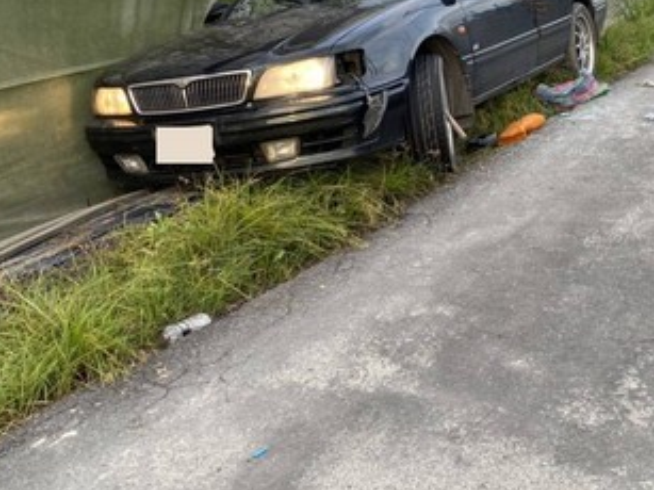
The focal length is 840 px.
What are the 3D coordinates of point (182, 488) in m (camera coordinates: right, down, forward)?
(-0.43, 0.74, 2.66)

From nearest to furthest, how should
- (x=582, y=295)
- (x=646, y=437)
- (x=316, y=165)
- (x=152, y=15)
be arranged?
(x=646, y=437) < (x=582, y=295) < (x=316, y=165) < (x=152, y=15)

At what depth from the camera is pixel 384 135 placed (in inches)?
179

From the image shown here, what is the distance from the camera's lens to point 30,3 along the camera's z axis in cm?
485

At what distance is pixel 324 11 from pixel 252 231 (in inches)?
61.4

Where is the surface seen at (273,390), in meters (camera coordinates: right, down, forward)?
(-0.18, 0.53, 3.12)

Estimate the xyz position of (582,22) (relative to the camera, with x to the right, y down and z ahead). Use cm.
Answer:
(220, -192, 705)

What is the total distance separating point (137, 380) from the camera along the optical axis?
11.0ft

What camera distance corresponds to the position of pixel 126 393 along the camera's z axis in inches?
129

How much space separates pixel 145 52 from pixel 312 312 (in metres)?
2.18

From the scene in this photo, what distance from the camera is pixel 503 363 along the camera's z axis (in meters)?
3.04

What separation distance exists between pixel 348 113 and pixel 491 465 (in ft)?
7.43

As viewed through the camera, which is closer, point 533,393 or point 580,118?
point 533,393

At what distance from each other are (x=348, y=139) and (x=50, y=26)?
1861 millimetres

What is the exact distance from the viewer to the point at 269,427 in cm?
289

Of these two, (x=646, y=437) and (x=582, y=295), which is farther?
(x=582, y=295)

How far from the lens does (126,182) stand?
4.90 m

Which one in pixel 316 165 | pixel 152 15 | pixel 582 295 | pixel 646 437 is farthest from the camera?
pixel 152 15

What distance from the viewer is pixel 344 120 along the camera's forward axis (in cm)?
430

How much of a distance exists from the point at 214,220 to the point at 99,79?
1.54m

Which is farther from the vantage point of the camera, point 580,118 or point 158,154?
point 580,118

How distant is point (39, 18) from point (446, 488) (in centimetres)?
368

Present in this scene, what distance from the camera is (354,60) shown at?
438 centimetres
